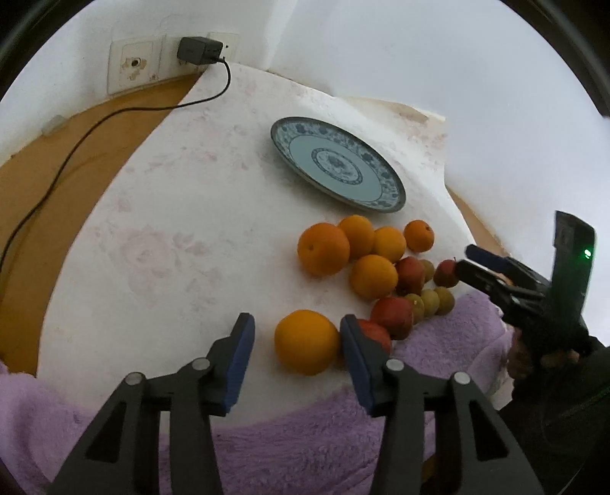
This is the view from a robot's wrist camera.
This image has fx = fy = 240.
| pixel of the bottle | can't see any bottle |
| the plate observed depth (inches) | 10 |
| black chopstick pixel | no black chopstick visible |
